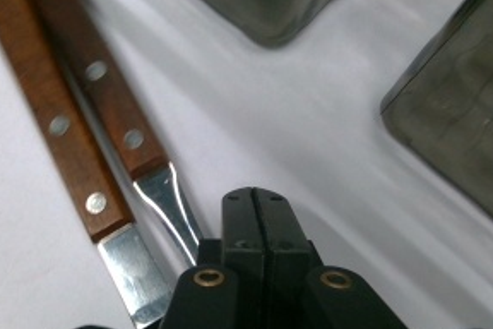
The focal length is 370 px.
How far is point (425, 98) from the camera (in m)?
0.10
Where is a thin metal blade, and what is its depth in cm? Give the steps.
Position in the image: (144, 290)
Edges: (117, 285), (157, 265)
Size in the image = √((157 − 117)² + (285 − 265)²) = 45 px
Physical size ≈ 1.3 cm
Depth = focal length × physical size / size in the image = 370 × 1.3 / 45 = 10.7 cm
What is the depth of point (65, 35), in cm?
12.1
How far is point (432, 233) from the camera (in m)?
0.11
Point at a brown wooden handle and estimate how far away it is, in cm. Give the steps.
Position in the image: (81, 163)
Edges: (35, 117), (72, 100)
Size in the image = √((72 − 35)² + (117 − 100)²) = 41 px
Physical size ≈ 1.2 cm
Depth = focal length × physical size / size in the image = 370 × 1.2 / 41 = 10.8 cm
